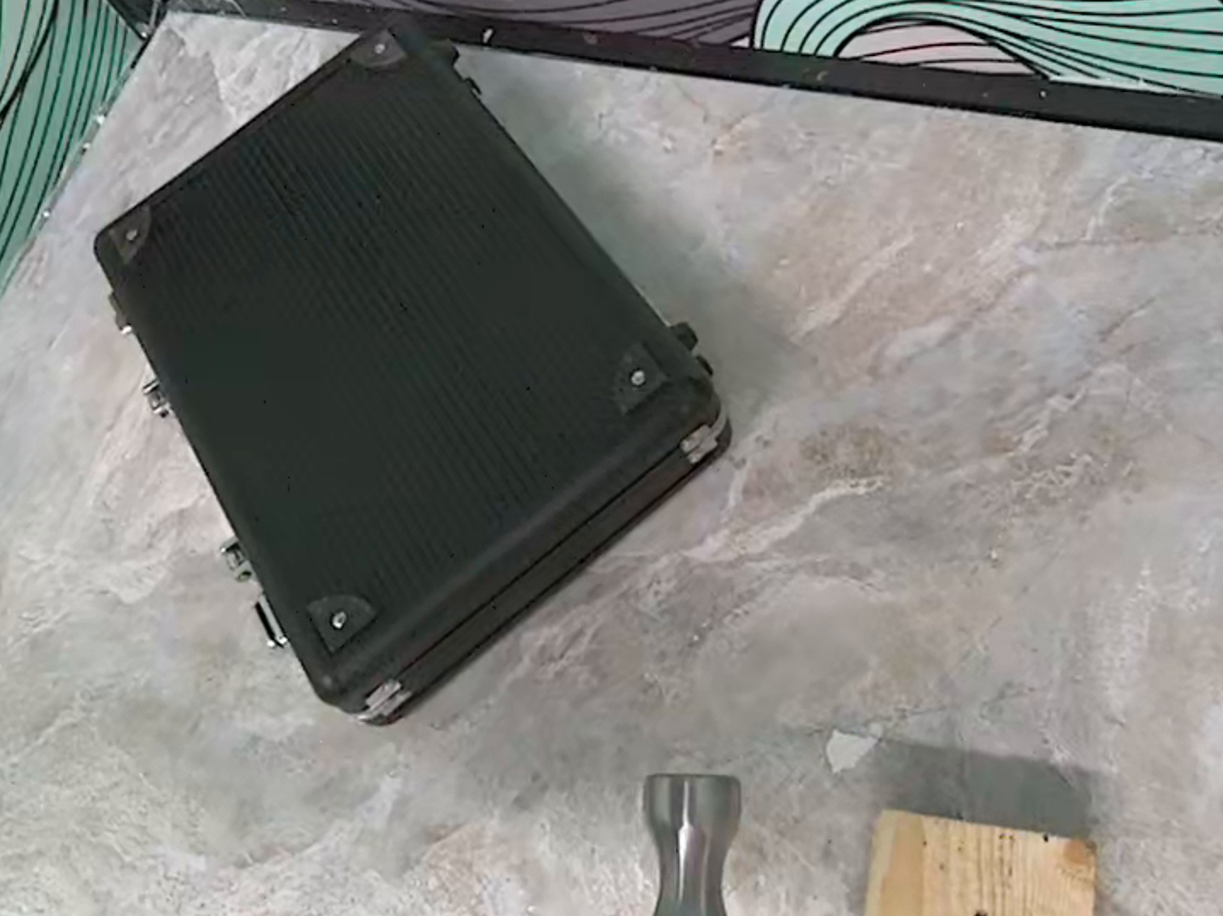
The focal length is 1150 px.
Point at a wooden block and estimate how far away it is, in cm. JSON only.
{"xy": [980, 906], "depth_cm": 40.6}
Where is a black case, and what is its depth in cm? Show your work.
Pixel: (435, 395)
Opposite edges: (218, 496), (570, 215)
Apparent size = sqrt((570 - 218)^2 + (496 - 215)^2) = 450 px
Actual size: about 20.4 cm
Depth = focal length * actual size / apparent size = 1150 * 20.4 / 450 = 52.1 cm
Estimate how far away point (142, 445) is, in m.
0.624
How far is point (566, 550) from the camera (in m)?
0.506
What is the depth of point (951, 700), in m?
0.475
